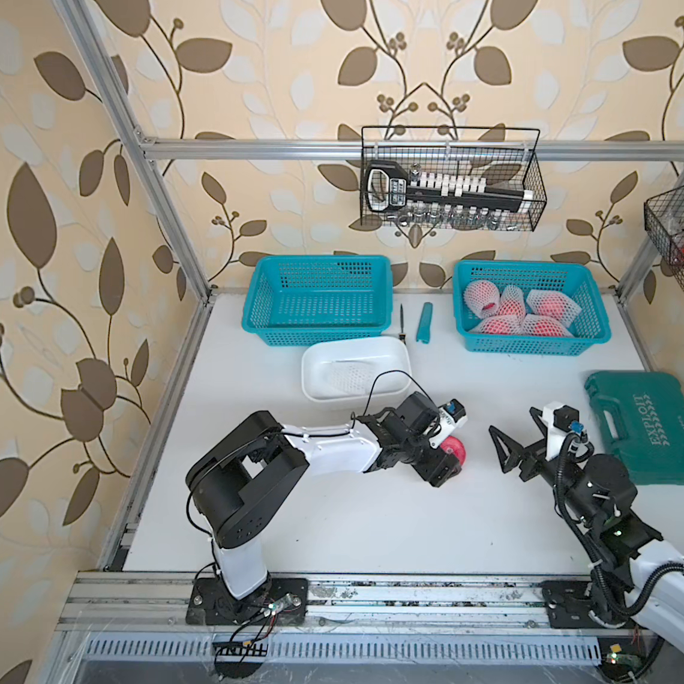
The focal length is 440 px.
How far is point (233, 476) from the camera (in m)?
0.496
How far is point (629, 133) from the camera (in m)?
0.918
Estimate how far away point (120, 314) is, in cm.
90.0
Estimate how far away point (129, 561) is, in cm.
81.0
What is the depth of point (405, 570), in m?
0.792
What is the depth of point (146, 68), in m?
0.841
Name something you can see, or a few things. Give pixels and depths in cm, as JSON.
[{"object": "black white tool set", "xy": [390, 185], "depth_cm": 84.7}, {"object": "back black wire basket", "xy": [420, 177], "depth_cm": 82.6}, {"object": "green tool case", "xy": [651, 428], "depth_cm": 90.4}, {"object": "teal knife sheath", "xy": [424, 326], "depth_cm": 115.6}, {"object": "aluminium base rail", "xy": [111, 617], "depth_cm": 73.9}]
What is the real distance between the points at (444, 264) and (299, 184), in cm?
42.6
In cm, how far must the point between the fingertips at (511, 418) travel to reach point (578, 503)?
17.8
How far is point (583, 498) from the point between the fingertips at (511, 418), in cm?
18.9
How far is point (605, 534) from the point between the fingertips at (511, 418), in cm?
23.2
